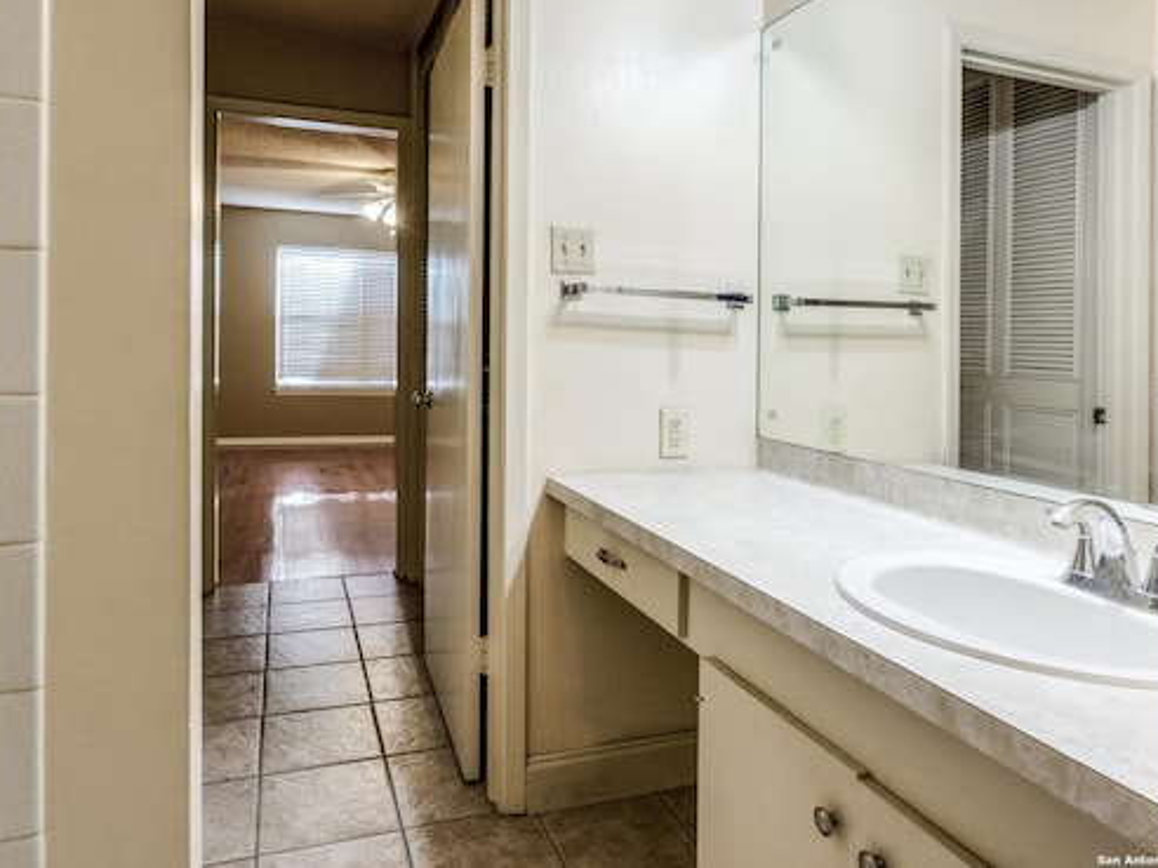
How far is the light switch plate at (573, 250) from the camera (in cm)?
172.5
